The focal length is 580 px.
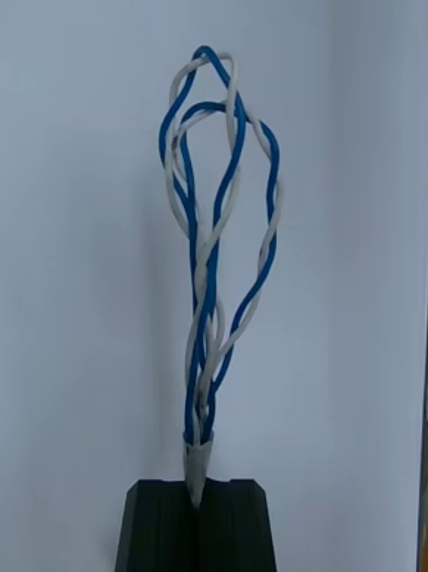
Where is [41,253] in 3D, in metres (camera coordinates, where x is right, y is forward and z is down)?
(-0.039, 0.132, -0.008)

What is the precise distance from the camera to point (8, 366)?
0.141 metres

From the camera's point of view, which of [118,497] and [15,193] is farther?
[118,497]

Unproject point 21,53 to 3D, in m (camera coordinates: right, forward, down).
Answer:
(-0.041, 0.118, -0.050)

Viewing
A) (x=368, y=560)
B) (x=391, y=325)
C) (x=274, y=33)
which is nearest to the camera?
(x=274, y=33)

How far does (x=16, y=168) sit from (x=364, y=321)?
87 mm

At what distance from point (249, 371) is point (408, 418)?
0.041 m

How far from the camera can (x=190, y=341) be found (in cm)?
13.7

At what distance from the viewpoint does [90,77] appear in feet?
0.393

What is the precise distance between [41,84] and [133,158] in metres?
0.025

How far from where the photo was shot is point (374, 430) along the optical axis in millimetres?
149

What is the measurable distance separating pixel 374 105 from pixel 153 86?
0.048 meters

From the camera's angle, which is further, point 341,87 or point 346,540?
point 346,540

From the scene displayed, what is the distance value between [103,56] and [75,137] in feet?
0.061

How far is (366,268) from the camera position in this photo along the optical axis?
0.135 metres

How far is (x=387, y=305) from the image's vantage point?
13.8 centimetres

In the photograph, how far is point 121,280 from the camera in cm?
13.5

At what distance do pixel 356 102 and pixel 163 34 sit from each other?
0.144 ft

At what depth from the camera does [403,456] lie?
0.497 feet

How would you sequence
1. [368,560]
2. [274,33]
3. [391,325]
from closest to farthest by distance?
[274,33] < [391,325] < [368,560]

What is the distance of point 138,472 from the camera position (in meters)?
0.151

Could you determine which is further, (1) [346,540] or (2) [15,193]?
(1) [346,540]

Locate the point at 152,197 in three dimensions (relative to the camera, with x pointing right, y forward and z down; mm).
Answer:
(-14, 129, -20)
